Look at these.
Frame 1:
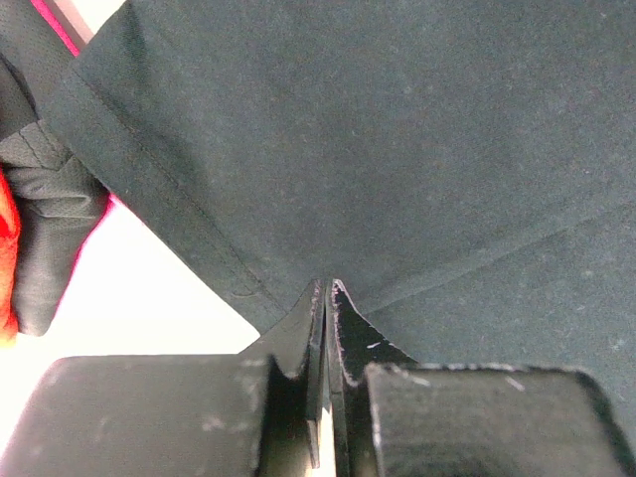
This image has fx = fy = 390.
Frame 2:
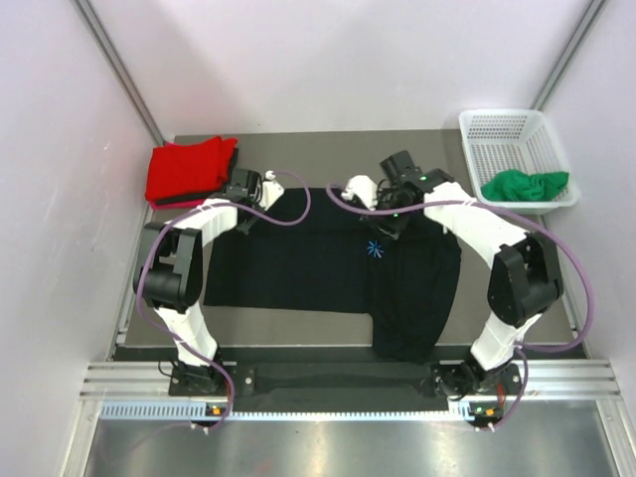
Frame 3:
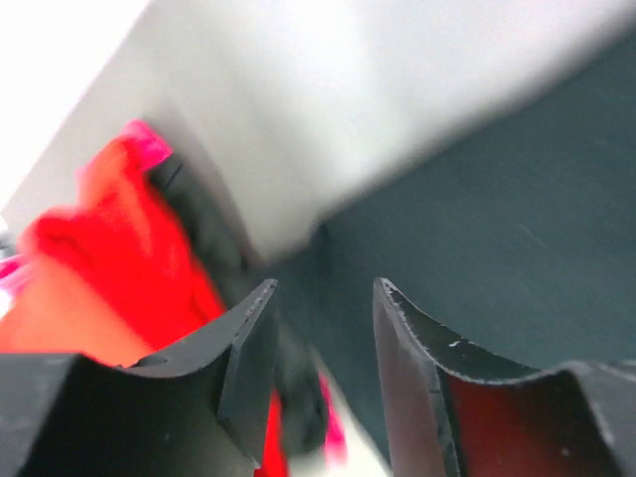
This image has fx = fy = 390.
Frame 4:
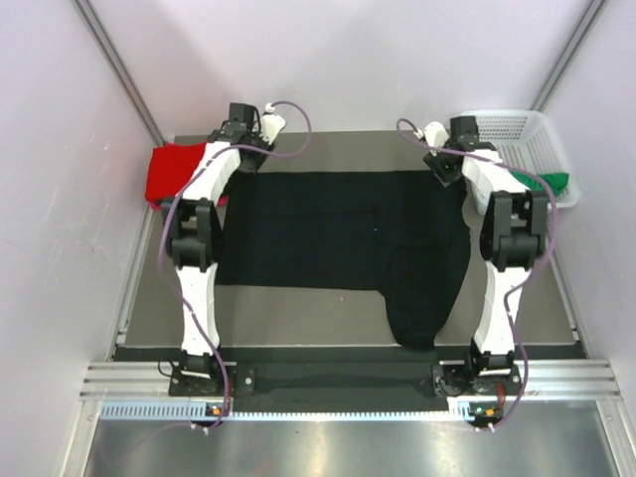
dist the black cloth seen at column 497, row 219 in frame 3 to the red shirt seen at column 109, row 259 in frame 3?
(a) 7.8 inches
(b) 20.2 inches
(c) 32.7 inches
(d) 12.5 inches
(a)
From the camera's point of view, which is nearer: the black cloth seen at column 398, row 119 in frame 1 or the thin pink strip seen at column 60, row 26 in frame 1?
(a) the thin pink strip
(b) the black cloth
(b)
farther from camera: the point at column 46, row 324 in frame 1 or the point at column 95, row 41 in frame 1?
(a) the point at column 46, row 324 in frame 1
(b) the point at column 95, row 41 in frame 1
(a)
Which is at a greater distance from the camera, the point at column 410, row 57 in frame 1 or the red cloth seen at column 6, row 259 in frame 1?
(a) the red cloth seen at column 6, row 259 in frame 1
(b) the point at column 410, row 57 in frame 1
(a)
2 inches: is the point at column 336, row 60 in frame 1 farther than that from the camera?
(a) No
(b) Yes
(b)
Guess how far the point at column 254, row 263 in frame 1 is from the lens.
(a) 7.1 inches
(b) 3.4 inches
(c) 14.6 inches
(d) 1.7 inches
(a)
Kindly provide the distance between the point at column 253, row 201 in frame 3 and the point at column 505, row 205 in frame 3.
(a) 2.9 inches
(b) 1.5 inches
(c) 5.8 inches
(c)
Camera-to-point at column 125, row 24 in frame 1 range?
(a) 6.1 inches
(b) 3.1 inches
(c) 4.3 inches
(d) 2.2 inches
(a)
